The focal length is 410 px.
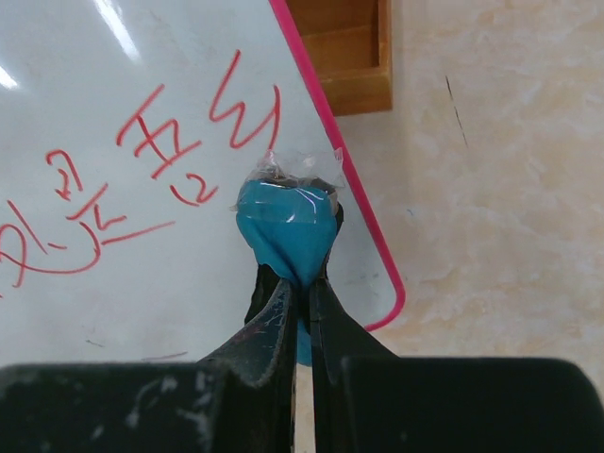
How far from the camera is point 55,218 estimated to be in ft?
0.666

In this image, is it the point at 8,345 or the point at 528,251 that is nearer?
the point at 8,345

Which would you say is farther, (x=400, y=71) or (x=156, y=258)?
(x=400, y=71)

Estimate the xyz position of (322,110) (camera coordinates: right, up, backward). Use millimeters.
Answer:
(9, 52, -182)

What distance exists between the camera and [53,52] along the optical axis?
0.164 metres

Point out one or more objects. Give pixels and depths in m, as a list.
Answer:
- blue eraser (285, 223): 0.129 m

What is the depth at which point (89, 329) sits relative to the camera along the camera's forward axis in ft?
0.799

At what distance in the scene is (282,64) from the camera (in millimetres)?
171

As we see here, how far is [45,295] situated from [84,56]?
0.442ft

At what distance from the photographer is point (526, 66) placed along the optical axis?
311mm

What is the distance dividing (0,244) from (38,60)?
98mm

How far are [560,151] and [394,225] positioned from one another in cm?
12.9

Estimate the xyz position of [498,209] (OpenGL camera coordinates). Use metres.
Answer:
(0.141, 0.013, -0.284)

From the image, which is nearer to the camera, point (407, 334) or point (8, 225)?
point (8, 225)

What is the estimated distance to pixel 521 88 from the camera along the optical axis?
306mm

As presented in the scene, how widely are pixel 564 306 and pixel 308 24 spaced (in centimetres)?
30.3

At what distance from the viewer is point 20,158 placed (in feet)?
0.610

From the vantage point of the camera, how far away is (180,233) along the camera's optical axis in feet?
0.696
